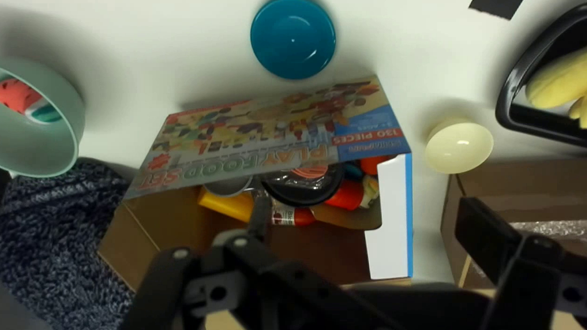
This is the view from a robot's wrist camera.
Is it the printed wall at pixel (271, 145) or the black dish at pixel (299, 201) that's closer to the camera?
The printed wall

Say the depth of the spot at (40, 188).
56.7 cm

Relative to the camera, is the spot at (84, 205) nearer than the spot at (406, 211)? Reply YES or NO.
NO

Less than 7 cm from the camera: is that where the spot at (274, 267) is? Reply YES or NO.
NO

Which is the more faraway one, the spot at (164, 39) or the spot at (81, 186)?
The spot at (81, 186)

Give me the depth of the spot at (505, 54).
39.5 cm

